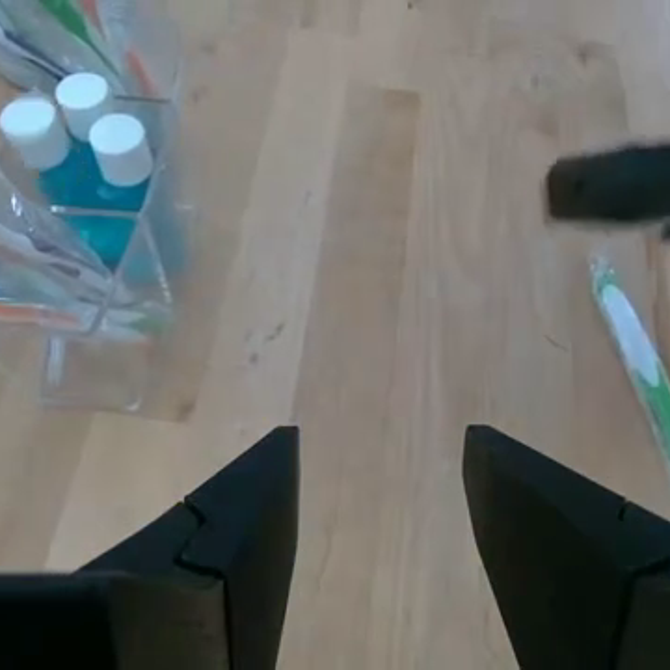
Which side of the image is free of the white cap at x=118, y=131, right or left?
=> right
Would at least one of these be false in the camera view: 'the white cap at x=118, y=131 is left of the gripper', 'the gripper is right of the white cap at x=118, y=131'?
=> no
